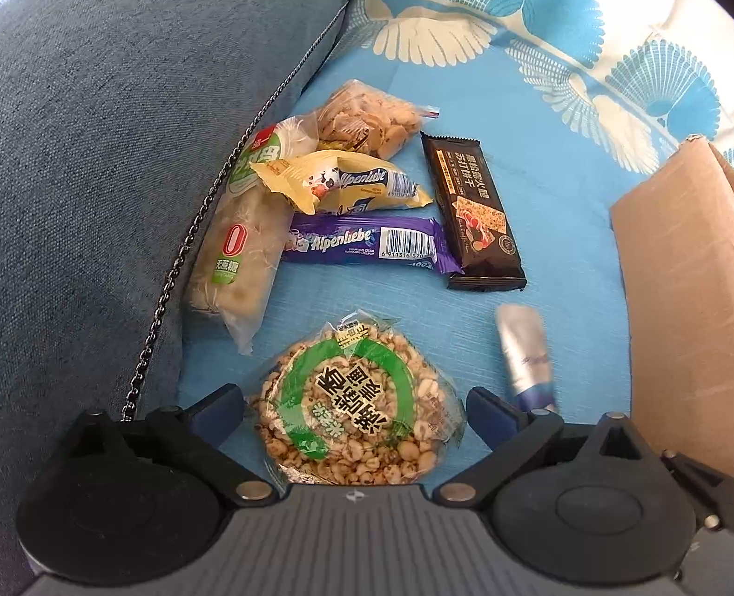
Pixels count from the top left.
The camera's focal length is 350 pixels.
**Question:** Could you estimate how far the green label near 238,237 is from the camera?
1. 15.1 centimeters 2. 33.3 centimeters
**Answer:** 1

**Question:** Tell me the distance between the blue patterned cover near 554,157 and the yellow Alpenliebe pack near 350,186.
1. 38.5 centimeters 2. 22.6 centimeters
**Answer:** 2

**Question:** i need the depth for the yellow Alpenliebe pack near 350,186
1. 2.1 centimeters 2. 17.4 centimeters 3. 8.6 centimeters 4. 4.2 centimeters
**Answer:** 2

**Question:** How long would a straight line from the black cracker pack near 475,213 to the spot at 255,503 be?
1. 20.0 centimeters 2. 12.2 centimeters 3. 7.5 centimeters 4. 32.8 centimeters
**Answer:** 1

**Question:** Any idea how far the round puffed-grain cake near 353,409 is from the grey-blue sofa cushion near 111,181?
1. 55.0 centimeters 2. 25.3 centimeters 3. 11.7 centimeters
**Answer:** 3

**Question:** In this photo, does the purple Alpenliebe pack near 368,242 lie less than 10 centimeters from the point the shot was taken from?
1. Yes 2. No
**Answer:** 2

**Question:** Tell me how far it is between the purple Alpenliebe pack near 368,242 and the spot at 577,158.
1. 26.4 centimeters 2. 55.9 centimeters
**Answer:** 1

